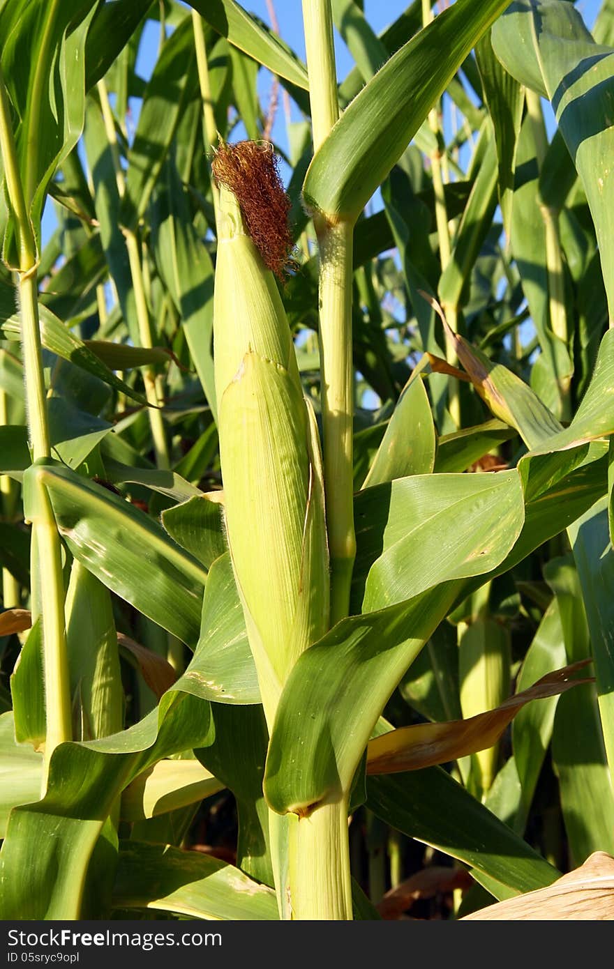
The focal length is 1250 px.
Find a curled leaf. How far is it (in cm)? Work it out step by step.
Pixel: (460, 732)
Endpoints: (367, 770), (592, 677)
Span in pixels = √((592 − 367)² + (770 − 677)²) = 243 px
Actual span ≈ 13.1 cm
Depth = focal length × actual span / span in pixels = 1250 × 13.1 / 243 = 67.4 cm
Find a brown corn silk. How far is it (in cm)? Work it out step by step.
Pixel: (258, 198)
Endpoints: (236, 143), (282, 278)
Span in pixels = √((282 − 236)² + (278 − 143)²) = 143 px
Actual span ≈ 7.0 cm
Depth = focal length × actual span / span in pixels = 1250 × 7.0 / 143 = 61.2 cm
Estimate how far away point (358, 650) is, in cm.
58.2
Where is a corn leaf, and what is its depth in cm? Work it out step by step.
Pixel: (384, 635)
Endpoints: (271, 804), (504, 475)
Span in pixels = √((504 − 271)² + (804 − 475)²) = 403 px
Actual span ≈ 18.8 cm
Depth = focal length × actual span / span in pixels = 1250 × 18.8 / 403 = 58.3 cm
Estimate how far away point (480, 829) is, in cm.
68.0
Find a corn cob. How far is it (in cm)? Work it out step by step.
Pixel: (267, 438)
Endpoints: (238, 147), (271, 724)
Span in pixels = √((271 − 238)² + (724 − 147)²) = 578 px
Actual span ≈ 27.2 cm
Depth = focal length × actual span / span in pixels = 1250 × 27.2 / 578 = 58.8 cm
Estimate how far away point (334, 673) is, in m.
0.581
